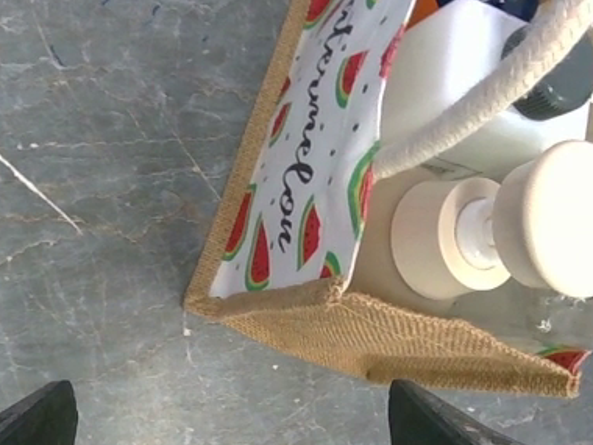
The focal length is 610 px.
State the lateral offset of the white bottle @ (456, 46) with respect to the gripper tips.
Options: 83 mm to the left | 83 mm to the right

83 mm to the right

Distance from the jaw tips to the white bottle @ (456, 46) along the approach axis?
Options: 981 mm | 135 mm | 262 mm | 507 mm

135 mm

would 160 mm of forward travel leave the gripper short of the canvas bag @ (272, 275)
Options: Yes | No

No

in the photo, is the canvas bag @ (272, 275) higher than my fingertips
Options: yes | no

yes

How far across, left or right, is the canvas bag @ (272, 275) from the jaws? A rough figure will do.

19 mm to the right

